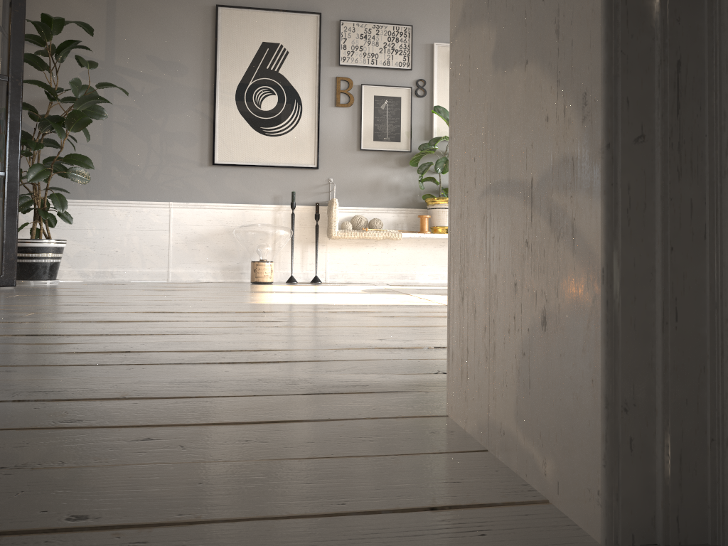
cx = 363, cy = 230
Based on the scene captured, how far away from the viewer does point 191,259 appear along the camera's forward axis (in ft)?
15.6

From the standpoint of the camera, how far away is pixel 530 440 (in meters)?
0.64

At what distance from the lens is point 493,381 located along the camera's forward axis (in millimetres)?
737

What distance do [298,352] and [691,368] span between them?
3.42 feet

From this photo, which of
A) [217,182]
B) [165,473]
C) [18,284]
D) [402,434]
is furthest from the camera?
[217,182]

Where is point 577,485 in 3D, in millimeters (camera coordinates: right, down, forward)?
(184, 220, 542)

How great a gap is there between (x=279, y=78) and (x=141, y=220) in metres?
1.50

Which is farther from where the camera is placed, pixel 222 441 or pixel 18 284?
pixel 18 284

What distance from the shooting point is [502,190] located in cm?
72

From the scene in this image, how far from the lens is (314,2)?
4.98 metres

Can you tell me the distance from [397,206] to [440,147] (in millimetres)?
601

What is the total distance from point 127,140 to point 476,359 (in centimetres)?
443

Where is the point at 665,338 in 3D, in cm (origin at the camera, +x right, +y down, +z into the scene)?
(25, 9, 51)

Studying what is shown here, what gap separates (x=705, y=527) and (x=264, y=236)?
401 centimetres

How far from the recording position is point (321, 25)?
4.98m

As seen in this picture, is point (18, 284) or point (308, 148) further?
point (308, 148)

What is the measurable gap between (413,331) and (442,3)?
12.9 feet

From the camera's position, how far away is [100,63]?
4687mm

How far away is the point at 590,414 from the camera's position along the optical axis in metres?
0.52

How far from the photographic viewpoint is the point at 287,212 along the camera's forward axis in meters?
4.88

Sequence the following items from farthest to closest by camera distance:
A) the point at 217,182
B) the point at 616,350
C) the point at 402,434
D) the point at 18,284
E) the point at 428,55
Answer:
1. the point at 428,55
2. the point at 217,182
3. the point at 18,284
4. the point at 402,434
5. the point at 616,350

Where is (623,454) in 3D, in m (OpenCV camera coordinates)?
(0.21, 0.18, 0.50)
